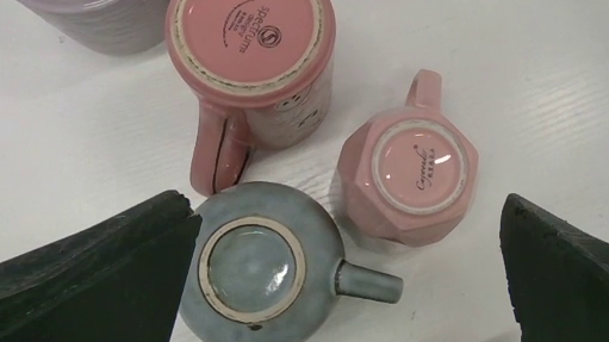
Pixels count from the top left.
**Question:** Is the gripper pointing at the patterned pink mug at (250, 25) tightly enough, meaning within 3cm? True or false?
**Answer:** false

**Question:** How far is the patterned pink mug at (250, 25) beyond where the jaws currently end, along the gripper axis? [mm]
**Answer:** 129mm

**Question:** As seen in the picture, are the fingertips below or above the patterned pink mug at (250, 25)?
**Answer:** below

